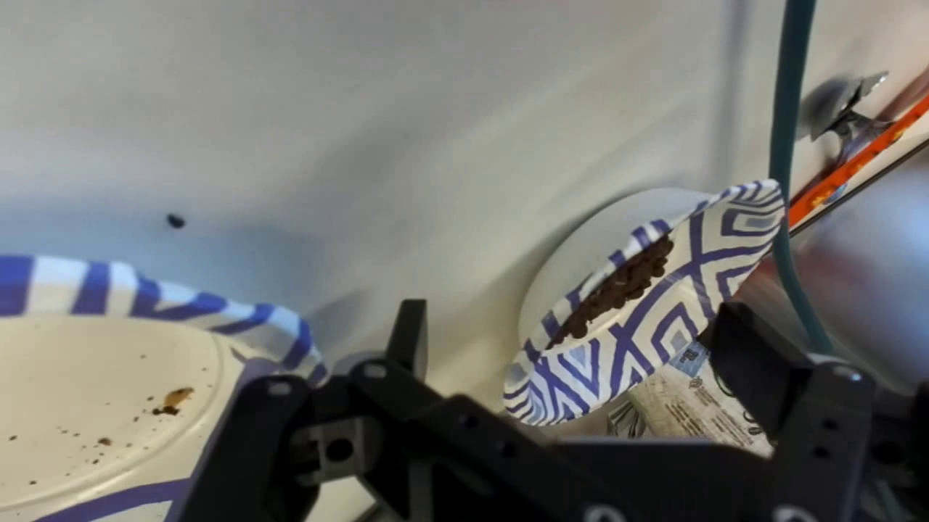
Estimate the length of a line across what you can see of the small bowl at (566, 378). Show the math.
Actual size ≈ 12.2 cm
Opposite edges: (507, 411), (731, 187)
Size in the image = √((731 − 507)² + (411 − 187)²) = 317 px
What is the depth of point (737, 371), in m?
0.145
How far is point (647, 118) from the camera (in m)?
0.196
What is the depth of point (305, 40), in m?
0.114
